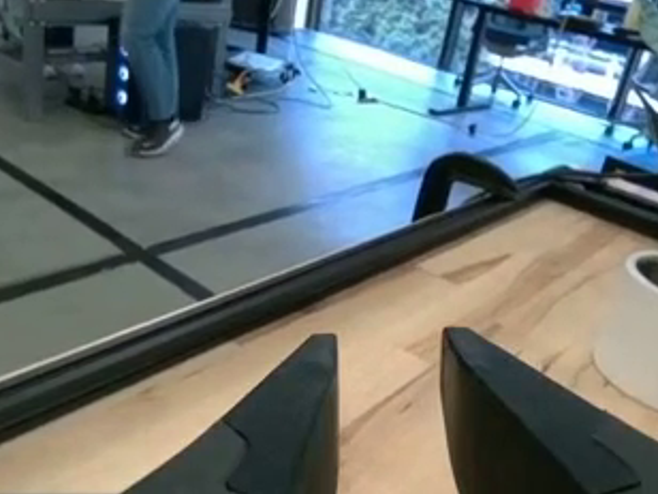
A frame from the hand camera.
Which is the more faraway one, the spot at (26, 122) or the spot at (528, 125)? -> The spot at (528, 125), I'd say.
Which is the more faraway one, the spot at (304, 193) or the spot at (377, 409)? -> The spot at (304, 193), I'd say.
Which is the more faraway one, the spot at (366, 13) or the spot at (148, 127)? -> The spot at (366, 13), I'd say.
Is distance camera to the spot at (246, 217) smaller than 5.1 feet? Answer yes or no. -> No.
